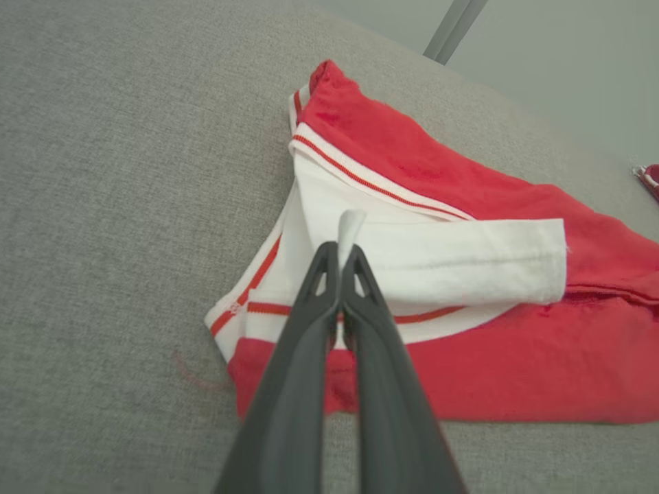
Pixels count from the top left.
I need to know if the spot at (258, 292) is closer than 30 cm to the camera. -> Yep.
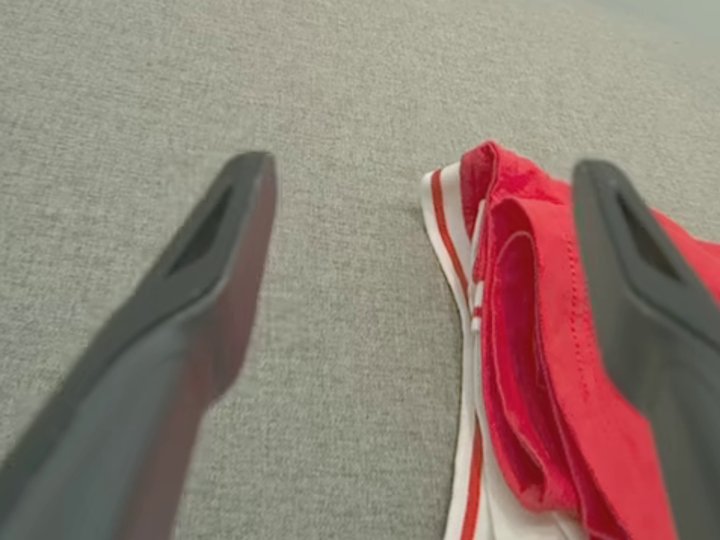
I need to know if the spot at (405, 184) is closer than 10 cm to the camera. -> Nope.
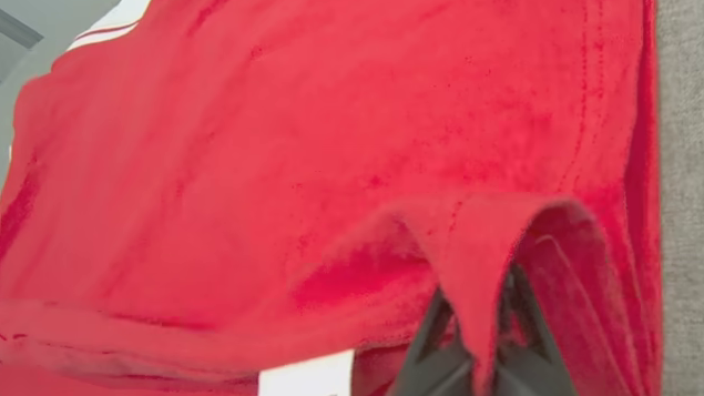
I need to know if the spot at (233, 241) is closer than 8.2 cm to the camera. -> Nope.
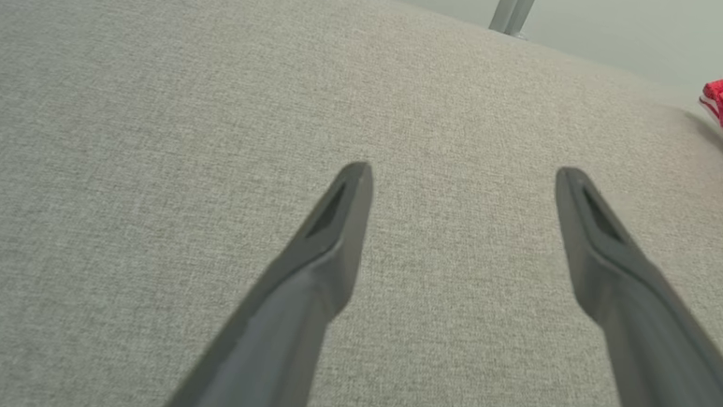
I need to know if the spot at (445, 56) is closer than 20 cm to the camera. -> Nope.
